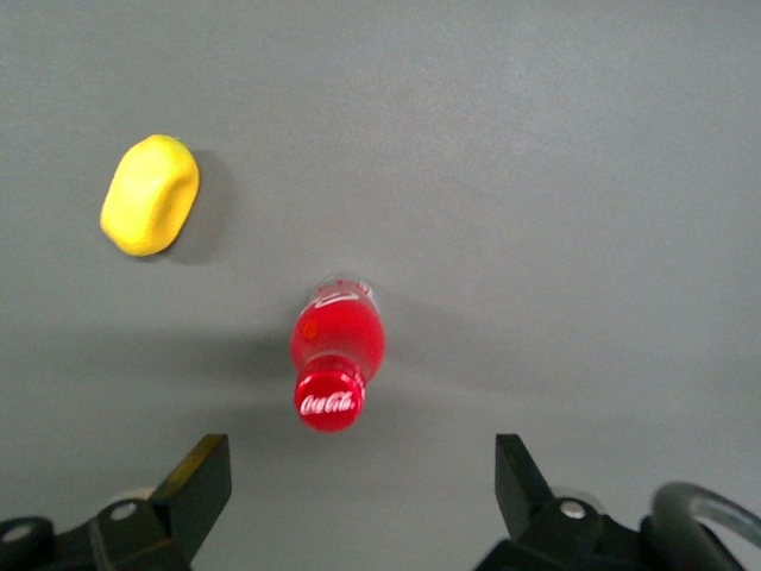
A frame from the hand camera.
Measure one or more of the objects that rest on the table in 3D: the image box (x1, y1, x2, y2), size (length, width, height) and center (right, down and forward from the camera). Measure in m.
1. red Coca-Cola bottle: [290, 278, 385, 432]; [0.045, 0.038, 0.182]; [-0.023, 0.022, 0.260] m
2. yellow lemon: [100, 134, 200, 256]; [0.078, 0.043, 0.045]; [-0.150, -0.060, 0.307] m

